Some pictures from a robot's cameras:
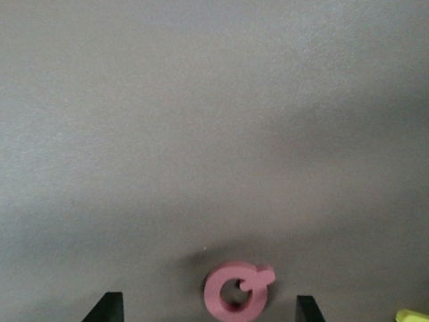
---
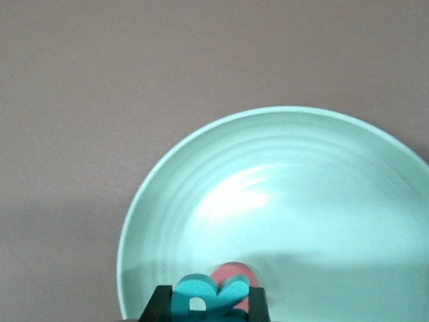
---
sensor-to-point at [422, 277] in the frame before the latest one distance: 17.6 cm
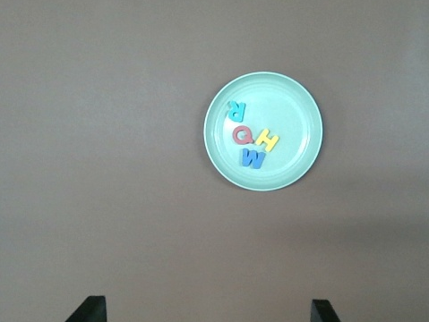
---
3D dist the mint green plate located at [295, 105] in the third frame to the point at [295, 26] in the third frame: 13.4 cm
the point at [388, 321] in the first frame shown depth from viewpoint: 17.8 cm
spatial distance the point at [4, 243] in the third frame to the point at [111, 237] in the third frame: 21.2 cm
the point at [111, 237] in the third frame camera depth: 65.1 cm
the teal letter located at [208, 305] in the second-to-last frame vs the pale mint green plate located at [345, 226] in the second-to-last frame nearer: The teal letter
